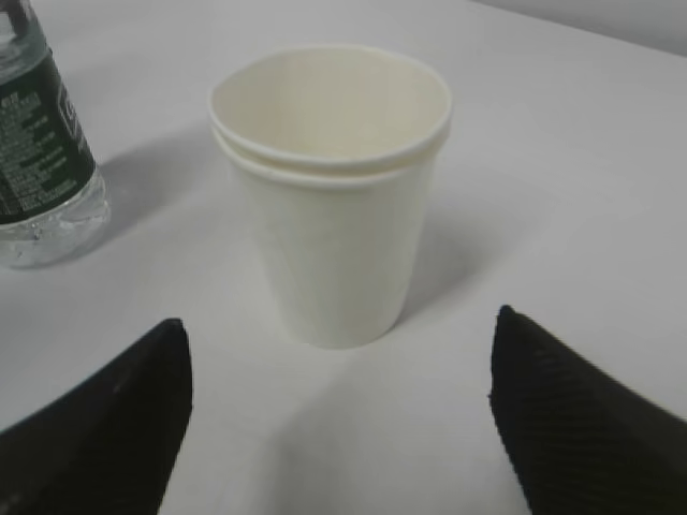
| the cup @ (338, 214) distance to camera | 140 mm. |
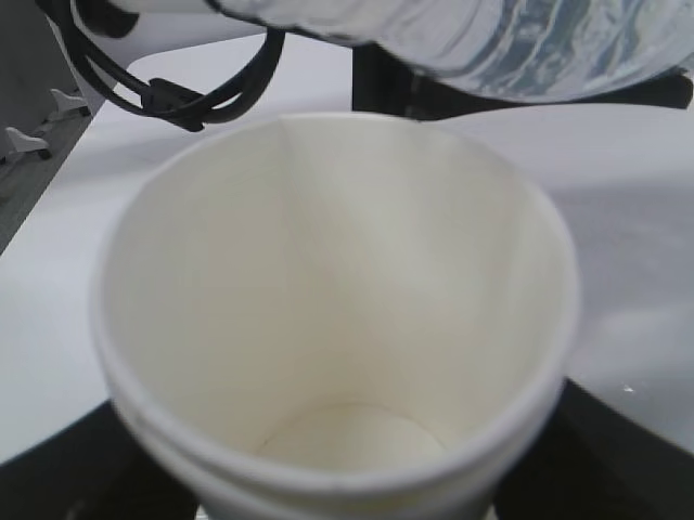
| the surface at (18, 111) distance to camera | 2175 mm. |
